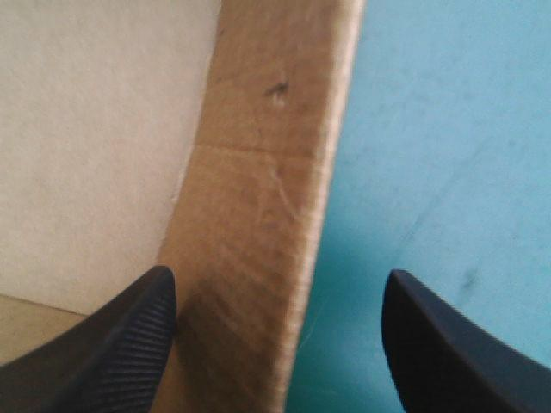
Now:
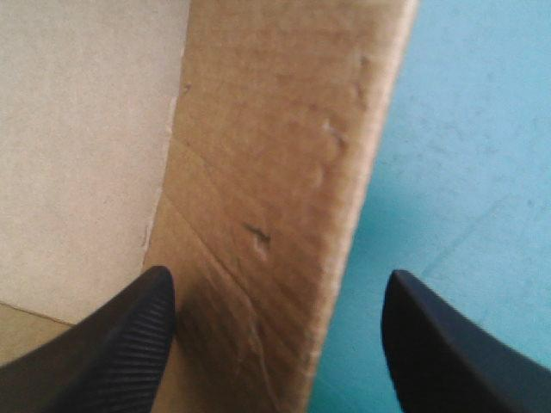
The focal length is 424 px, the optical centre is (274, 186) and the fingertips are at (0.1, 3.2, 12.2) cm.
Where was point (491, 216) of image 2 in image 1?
[475, 159]
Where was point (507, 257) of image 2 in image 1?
[495, 200]
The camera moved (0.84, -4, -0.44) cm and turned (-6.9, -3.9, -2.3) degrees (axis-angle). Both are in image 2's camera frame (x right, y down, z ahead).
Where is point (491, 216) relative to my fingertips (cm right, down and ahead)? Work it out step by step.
Same point in image 1: (475, 159)
Lens distortion: small
Corrected for the turn = (475, 159) rotated by (6.9, 3.9, 2.3) degrees = (517, 114)
Disparity in y = 114 - 216 = -102 px
Pixels from centre = 114 - 186 = -72 px
Depth = (focal length * move down - pixels from centre * move ahead) / disparity = (424 * (-4) - (-72) * (-0.44)) / (-102) = (-1696 - 31.68) / (-102) = -1727.68 / (-102) = 16.9 cm
Right of the camera = (x - centre x) * depth / focal length = (491 - 274) * 16.9 / 424 = 8.6 cm
Down from the camera = (y - centre y) * depth / focal length = (216 - 186) * 16.9 / 424 = 1.2 cm
Offset = (right, down, depth) - fingertips = (8.6, 1.2, 16.9) - (0.1, 3.2, 12.2) = (8.5, -2.0, 4.7) cm
If I closed now, would that point be between the fingertips? no
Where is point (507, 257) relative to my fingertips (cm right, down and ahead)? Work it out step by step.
Same point in image 1: (495, 200)
Lens distortion: small
Corrected for the turn = (495, 200) rotated by (6.9, 3.9, 2.3) degrees = (534, 158)
Disparity in y = 158 - 257 = -99 px
Pixels from centre = 158 - 186 = -28 px
Depth = (focal length * move down - pixels from centre * move ahead) / disparity = (424 * (-4) - (-28) * (-0.44)) / (-99) = (-1696 - 12.32) / (-99) = -1708.32 / (-99) = 17.3 cm
Right of the camera = (x - centre x) * depth / focal length = (507 - 274) * 17.3 / 424 = 9.5 cm
Down from the camera = (y - centre y) * depth / focal length = (257 - 186) * 17.3 / 424 = 2.9 cm
Offset = (right, down, depth) - fingertips = (9.5, 2.9, 17.3) - (0.1, 3.2, 12.2) = (9.4, -0.3, 5.1) cm
If I closed now, would that point be between the fingertips? no
